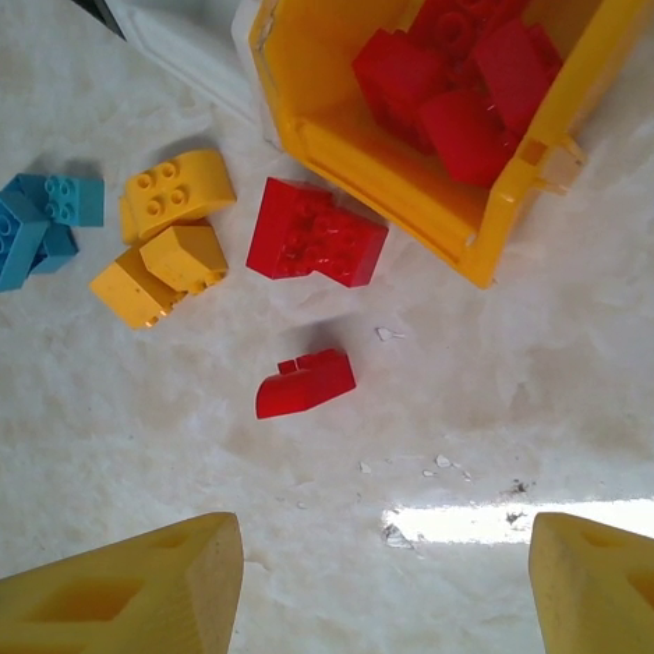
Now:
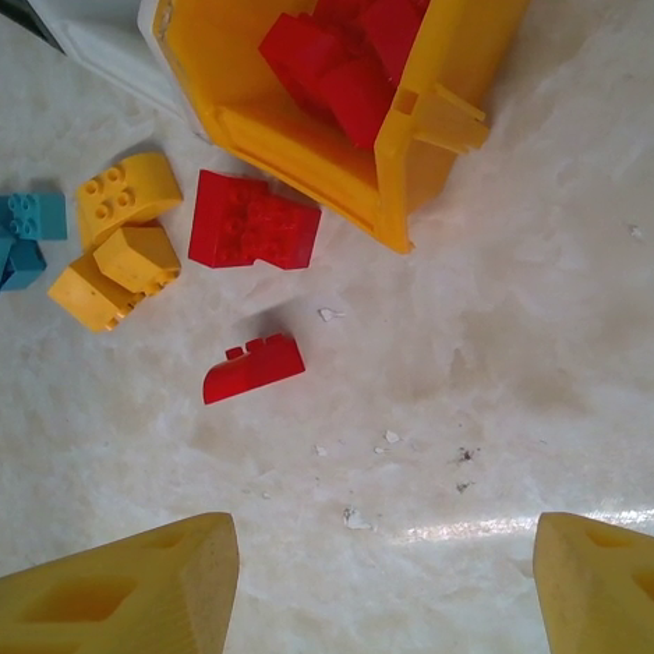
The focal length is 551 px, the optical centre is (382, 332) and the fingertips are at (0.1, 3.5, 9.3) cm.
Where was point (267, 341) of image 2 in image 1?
[320, 356]
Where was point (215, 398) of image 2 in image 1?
[269, 413]
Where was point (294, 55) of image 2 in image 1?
[391, 75]
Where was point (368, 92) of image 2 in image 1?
[471, 125]
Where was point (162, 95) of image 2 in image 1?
[234, 97]
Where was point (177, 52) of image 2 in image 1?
[271, 64]
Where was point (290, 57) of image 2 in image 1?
[386, 77]
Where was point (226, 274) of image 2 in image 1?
[281, 283]
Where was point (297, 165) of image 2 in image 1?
[380, 187]
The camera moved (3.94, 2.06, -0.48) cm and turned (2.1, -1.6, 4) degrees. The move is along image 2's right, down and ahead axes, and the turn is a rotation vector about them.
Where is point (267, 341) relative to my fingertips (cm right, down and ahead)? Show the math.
Same point in image 1: (320, 356)
Lens distortion: small
Without the rotation = (320, 356) rotated by (-2.1, 1.6, -4) degrees = (338, 380)
Shift in x = 338 − 267 = 71 px
Pixels from centre = 338 − 382 = -44 px
Depth = (focal length × move right − pixels from centre × move ahead) / shift = (551 × 3.94 − (-44) × (-0.48)) / 71 = (2170.94 − 21.12) / 71 = 2149.82 / 71 = 30.3 cm
Right of the camera = (x − centre x) × depth / focal length = (267 − 382) × 30.3 / 551 = -6.3 cm
Down from the camera = (y − centre y) × depth / focal length = (341 − 332) × 30.3 / 551 = 0.5 cm
From the fingertips = (right, down, depth) − fingertips = (-6.3, 0.5, 30.3) − (0.1, 3.5, 9.3) = (-6.4, -3.0, 21.0) cm
Is that point where the fingertips would close? no
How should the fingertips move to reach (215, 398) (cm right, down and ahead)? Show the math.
Same point in image 1: (269, 413)
Lens distortion: small
Without the rotation = (269, 413) rotated by (-2.1, 1.6, -4) degrees = (291, 440)
Shift in x = 291 − 215 = 76 px
Pixels from centre = 291 − 382 = -91 px
Depth = (focal length × move right − pixels from centre × move ahead) / shift = (551 × 3.94 − (-91) × (-0.48)) / 76 = (2170.94 − 43.68) / 76 = 2127.26 / 76 = 28.0 cm
Right of the camera = (x − centre x) × depth / focal length = (215 − 382) × 28.0 / 551 = -8.5 cm
Down from the camera = (y − centre y) × depth / focal length = (398 − 332) × 28.0 / 551 = 3.4 cm
From the fingertips = (right, down, depth) − fingertips = (-8.5, 3.4, 28.0) − (0.1, 3.5, 9.3) = (-8.6, -0.1, 18.7) cm
Is that point where the fingertips would close? no
